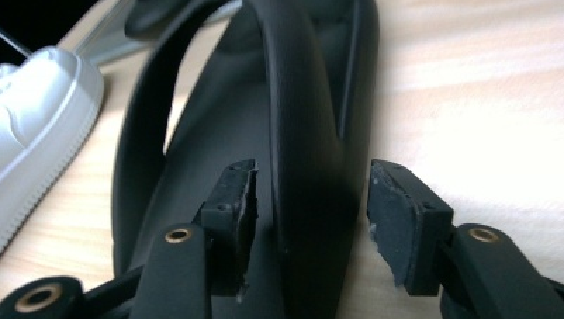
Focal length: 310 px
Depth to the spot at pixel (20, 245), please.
23.0 centimeters
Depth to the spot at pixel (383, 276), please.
10.6 centimeters
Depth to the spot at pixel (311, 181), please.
8.6 centimeters
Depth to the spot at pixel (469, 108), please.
12.6 centimeters
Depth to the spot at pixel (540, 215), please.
9.4 centimeters
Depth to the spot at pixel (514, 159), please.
10.7 centimeters
